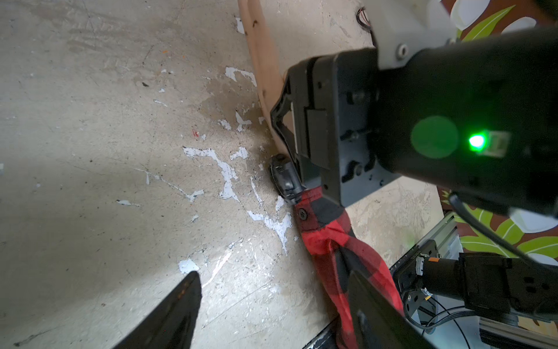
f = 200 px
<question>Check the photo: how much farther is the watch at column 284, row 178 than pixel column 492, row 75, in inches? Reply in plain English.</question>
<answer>Depth difference is 6.2 inches.</answer>
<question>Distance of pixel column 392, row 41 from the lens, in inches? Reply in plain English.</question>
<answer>3.3 inches, roughly.</answer>
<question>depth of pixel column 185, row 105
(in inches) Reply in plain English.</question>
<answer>I'd say 7.8 inches.</answer>
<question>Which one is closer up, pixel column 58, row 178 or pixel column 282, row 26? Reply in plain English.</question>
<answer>Looks like pixel column 58, row 178.</answer>
